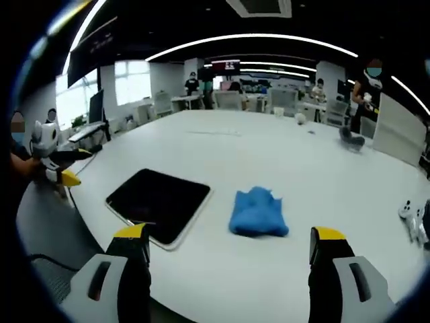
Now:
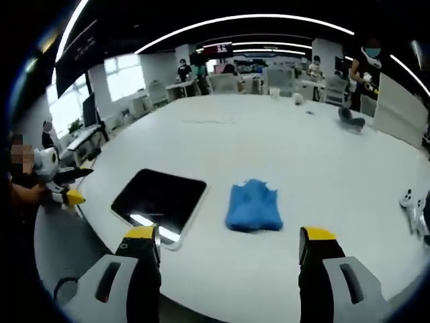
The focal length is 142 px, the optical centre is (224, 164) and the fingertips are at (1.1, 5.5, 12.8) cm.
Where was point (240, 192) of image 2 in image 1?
[245, 198]
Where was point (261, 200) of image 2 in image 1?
[267, 206]
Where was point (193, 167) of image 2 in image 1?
[197, 171]
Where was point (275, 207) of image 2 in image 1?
[280, 214]
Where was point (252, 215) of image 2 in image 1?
[258, 219]
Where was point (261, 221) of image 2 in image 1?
[266, 225]
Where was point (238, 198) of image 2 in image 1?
[243, 203]
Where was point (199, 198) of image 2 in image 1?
[202, 201]
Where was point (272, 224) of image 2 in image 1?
[278, 229]
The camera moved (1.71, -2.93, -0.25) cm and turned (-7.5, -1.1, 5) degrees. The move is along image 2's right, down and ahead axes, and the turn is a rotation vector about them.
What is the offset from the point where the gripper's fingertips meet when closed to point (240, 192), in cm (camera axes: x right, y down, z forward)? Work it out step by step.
In image 1: (245, 198)
Lens distortion: small
Without the rotation = (245, 198) rotated by (7.5, 1.1, -5) degrees = (249, 177)
Disparity in y = 177 - 192 = -15 px
Pixels from centre = 177 - 164 = 13 px
Depth = (focal length * move down - pixels from centre * move ahead) / disparity = (142 * (-2.93) - 13 * (-0.25)) / (-15) = (-416.06 - (-3.25)) / (-15) = -412.81 / (-15) = 27.5 cm
Right of the camera ~ 3.3 cm
Down from the camera ~ 5.6 cm
From the fingertips = (right, down, depth) - fingertips = (3.3, 5.6, 27.5) - (1.1, 5.5, 12.8) = (2.2, 0.1, 14.7) cm
Would closing now pinch that exact spot? no
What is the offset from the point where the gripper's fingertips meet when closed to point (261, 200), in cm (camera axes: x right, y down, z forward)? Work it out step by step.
In image 1: (267, 206)
Lens distortion: small
Without the rotation = (267, 206) rotated by (7.5, 1.1, -5) degrees = (271, 183)
Disparity in y = 183 - 200 = -17 px
Pixels from centre = 183 - 164 = 19 px
Depth = (focal length * move down - pixels from centre * move ahead) / disparity = (142 * (-2.93) - 19 * (-0.25)) / (-17) = (-416.06 - (-4.75)) / (-17) = -411.31 / (-17) = 24.2 cm
Right of the camera ~ 6.7 cm
Down from the camera ~ 6.5 cm
From the fingertips = (right, down, depth) - fingertips = (6.7, 6.5, 24.2) - (1.1, 5.5, 12.8) = (5.6, 1.0, 11.4) cm
Would closing now pinch that exact spot? no
